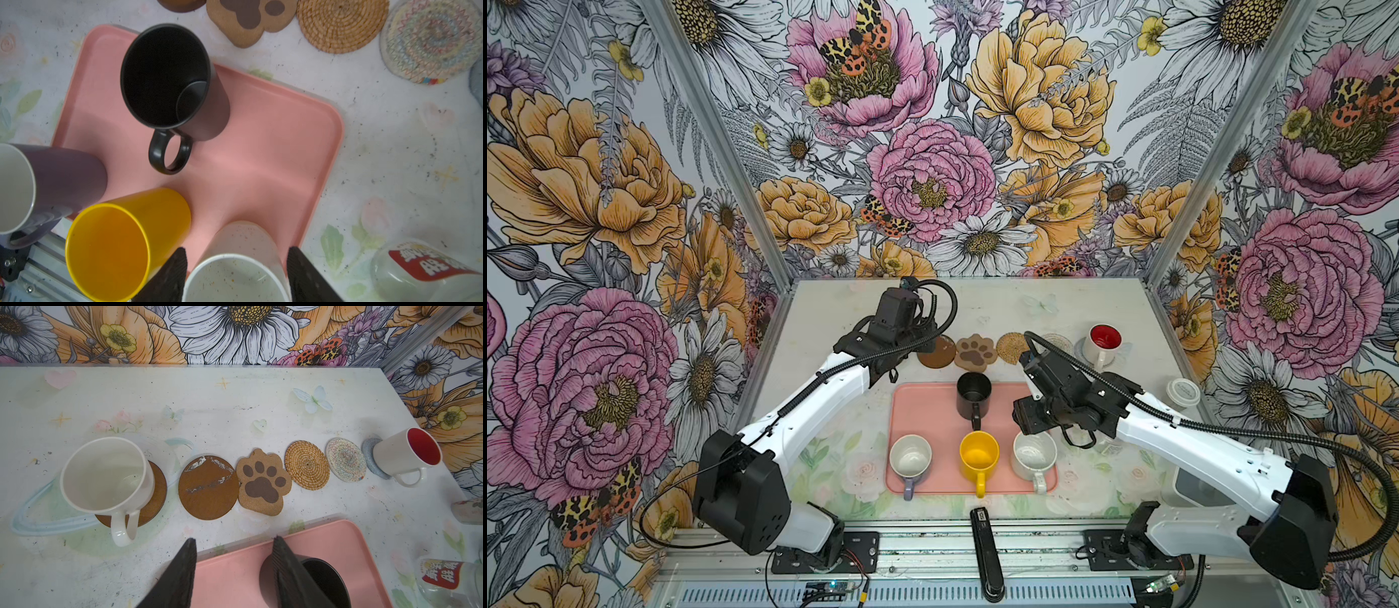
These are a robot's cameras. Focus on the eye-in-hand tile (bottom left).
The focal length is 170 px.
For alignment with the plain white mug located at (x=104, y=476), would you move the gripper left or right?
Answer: left
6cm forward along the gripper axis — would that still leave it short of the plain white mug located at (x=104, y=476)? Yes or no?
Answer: yes
